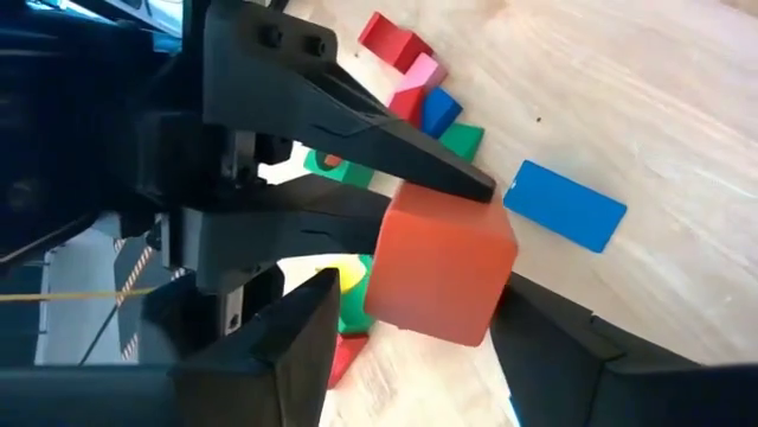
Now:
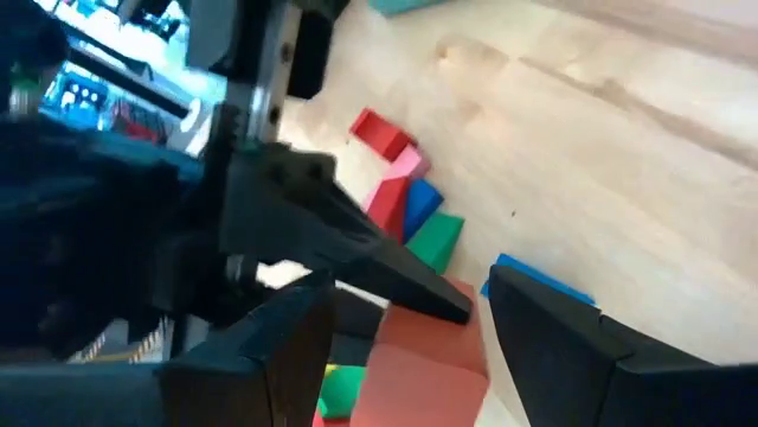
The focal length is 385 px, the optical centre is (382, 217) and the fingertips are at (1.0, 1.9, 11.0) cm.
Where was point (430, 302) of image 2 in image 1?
[447, 176]
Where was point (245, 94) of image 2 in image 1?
out of view
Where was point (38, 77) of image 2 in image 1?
out of view
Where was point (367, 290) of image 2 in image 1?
[376, 168]
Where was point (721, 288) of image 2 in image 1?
out of view
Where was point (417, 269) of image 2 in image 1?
[432, 144]
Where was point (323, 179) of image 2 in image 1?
[324, 57]
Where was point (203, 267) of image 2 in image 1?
[192, 152]
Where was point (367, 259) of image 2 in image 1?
[374, 127]
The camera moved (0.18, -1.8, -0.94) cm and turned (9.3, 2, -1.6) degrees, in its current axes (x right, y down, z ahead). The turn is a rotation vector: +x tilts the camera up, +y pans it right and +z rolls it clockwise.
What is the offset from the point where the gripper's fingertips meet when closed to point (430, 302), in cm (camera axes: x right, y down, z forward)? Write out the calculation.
Match in image 1: (447, 176)
Lens distortion: small
With the camera's turn undone = (447, 176) rotated by (-9.3, -2, 1.6) degrees = (433, 240)
Parallax in y = 240 − 302 = -62 px
Pixels from centre = 240 − 217 = 23 px
Depth = (focal length × move down − pixels from centre × move ahead) / parallax = (385 × (-1.8) − 23 × (-0.94)) / (-62) = (-693 − (-21.62)) / (-62) = -671.38 / (-62) = 10.8 cm
Right of the camera = (x − centre x) × depth / focal length = (430 − 382) × 10.8 / 385 = 1.3 cm
Down from the camera = (y − centre y) × depth / focal length = (302 − 217) × 10.8 / 385 = 2.4 cm
From the fingertips = (right, down, depth) − fingertips = (1.3, 2.4, 10.8) − (1.0, 1.9, 11.0) = (0.3, 0.5, -0.2) cm
Between the fingers? yes
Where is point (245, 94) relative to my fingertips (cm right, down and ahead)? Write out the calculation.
Match in image 1: out of view, so can't triangulate
Depth ≈ 12.4 cm
Right of the camera = (x − centre x) × depth / focal length = (245 − 382) × 12.4 / 385 = -4.4 cm
Down from the camera = (y − centre y) × depth / focal length = (94 − 217) × 12.4 / 385 = -4.0 cm
From the fingertips = (right, down, depth) − fingertips = (-4.4, -4.0, 12.4) − (1.0, 1.9, 11.0) = (-5.4, -5.9, 1.4) cm
Between the fingers? no
